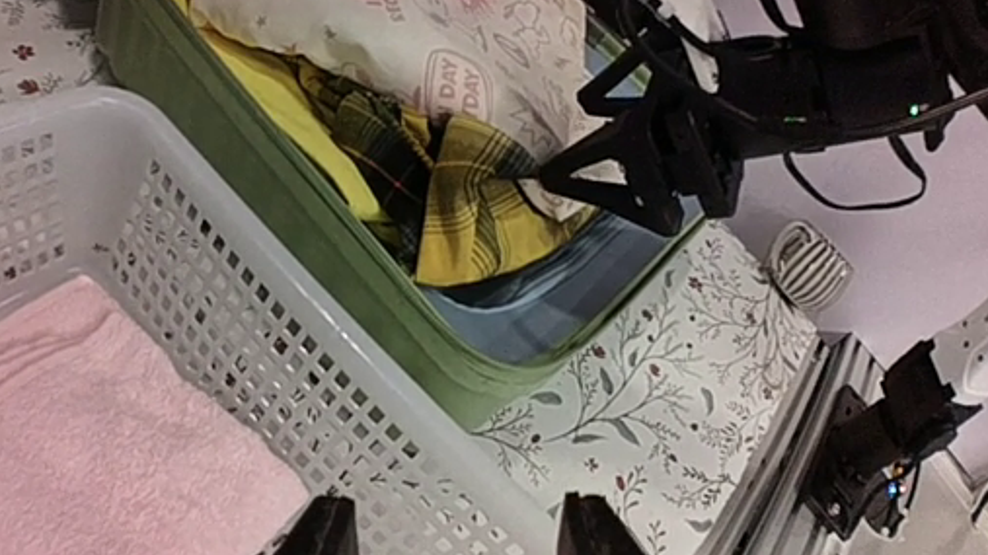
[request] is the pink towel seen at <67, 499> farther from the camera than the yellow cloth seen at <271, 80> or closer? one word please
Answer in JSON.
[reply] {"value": "closer"}
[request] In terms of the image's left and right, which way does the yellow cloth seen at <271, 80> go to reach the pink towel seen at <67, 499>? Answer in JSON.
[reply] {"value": "left"}
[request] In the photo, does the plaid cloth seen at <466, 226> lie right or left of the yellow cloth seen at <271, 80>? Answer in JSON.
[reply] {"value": "right"}
